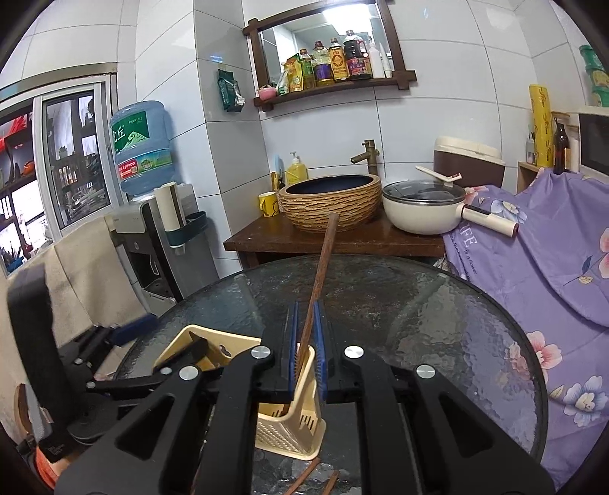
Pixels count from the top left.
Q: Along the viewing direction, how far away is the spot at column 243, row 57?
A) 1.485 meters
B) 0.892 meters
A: B
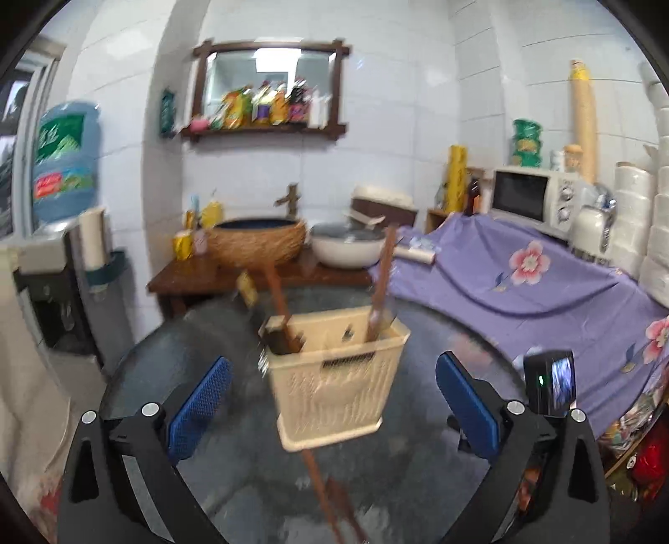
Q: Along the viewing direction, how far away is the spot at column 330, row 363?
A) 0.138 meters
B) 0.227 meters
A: B
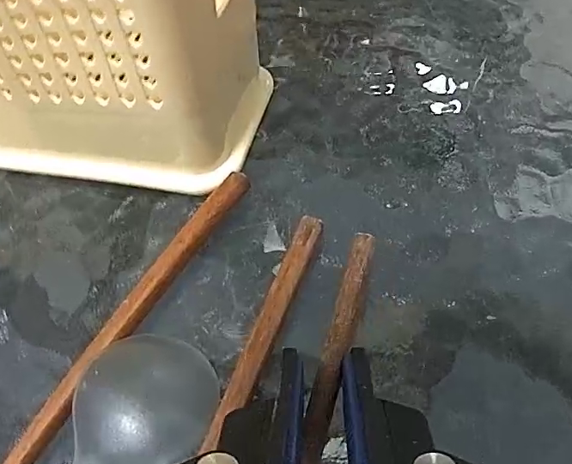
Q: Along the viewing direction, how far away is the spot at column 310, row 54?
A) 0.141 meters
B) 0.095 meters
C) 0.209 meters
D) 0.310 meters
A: C
